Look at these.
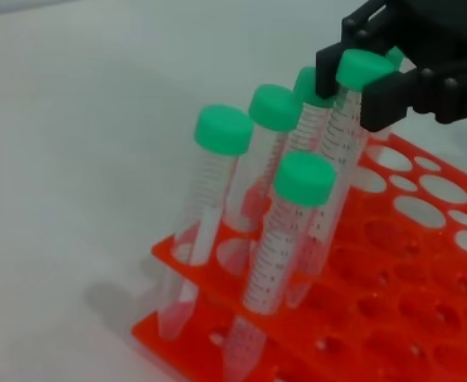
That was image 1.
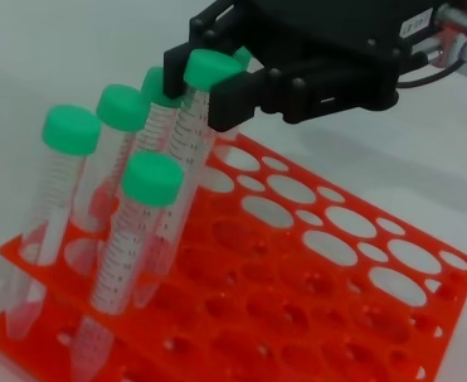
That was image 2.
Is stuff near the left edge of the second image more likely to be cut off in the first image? no
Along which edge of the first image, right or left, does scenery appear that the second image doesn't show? left
